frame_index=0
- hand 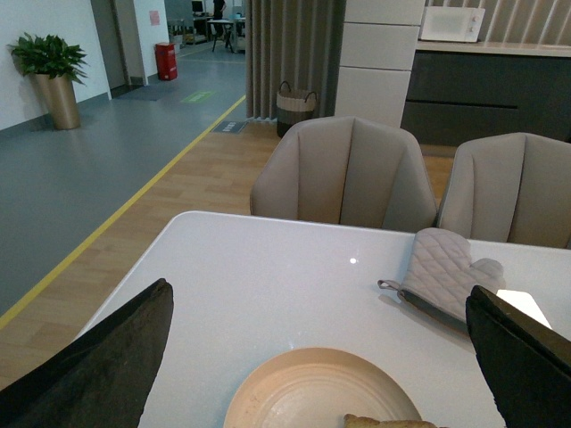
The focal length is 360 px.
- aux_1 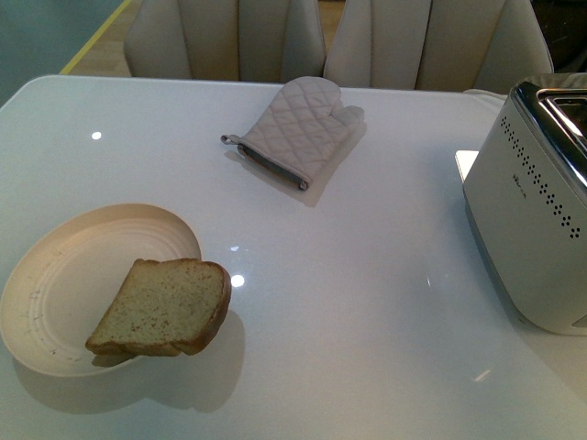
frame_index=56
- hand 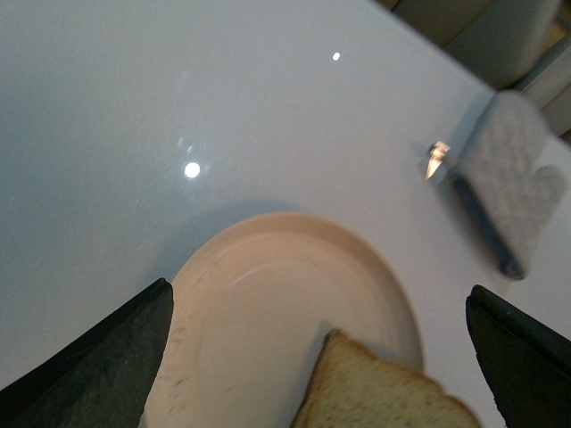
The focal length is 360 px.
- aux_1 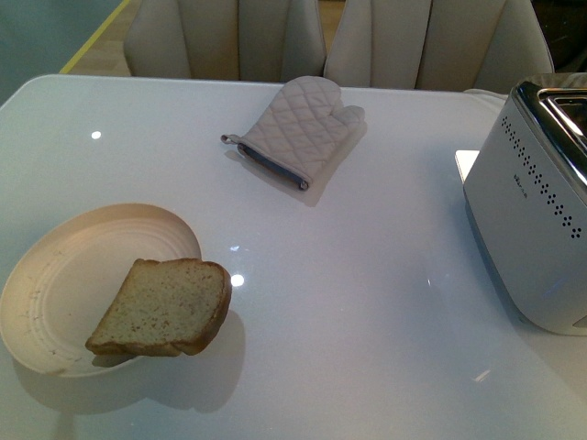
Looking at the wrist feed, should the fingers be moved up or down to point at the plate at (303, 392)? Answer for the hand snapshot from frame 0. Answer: down
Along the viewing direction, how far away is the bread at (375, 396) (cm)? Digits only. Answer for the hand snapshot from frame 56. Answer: 26
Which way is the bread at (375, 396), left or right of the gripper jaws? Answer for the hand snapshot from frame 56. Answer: right
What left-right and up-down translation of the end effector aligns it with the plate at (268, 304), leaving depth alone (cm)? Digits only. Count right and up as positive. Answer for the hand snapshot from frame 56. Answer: [-2, -13]
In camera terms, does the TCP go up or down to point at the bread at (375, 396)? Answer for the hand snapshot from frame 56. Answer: down
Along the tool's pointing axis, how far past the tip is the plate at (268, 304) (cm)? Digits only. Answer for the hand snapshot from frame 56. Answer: 14
